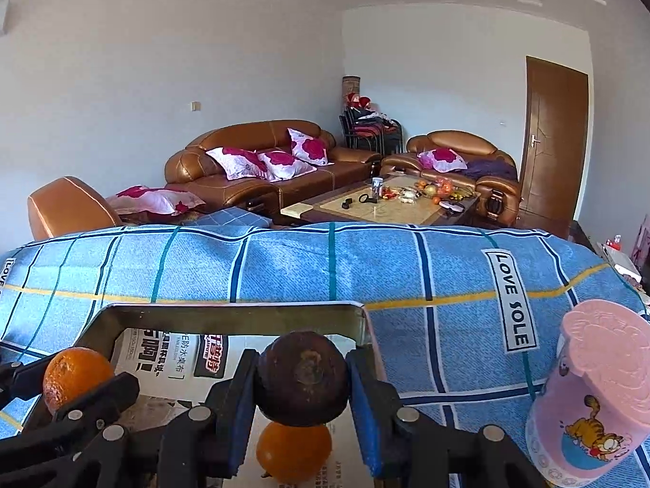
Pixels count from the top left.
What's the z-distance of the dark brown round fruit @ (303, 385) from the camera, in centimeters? Its depth is about 10 cm.
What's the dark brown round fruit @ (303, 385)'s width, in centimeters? I'd estimate 3 cm.
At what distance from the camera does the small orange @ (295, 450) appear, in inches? The camera is 5 in from the small orange @ (295, 450).
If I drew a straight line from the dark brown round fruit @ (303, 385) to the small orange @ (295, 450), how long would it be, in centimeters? 5 cm
